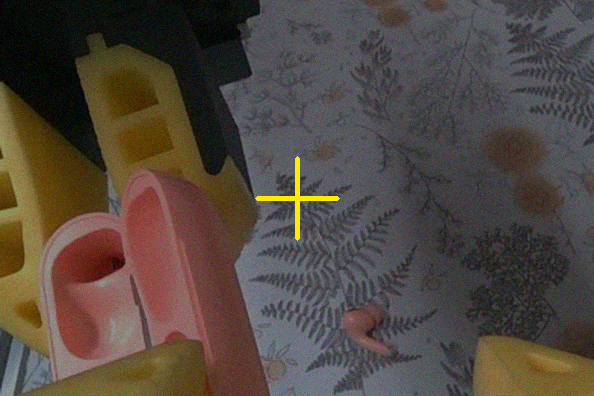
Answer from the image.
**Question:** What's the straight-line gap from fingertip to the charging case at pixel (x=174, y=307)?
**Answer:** Roughly 1.3 inches.

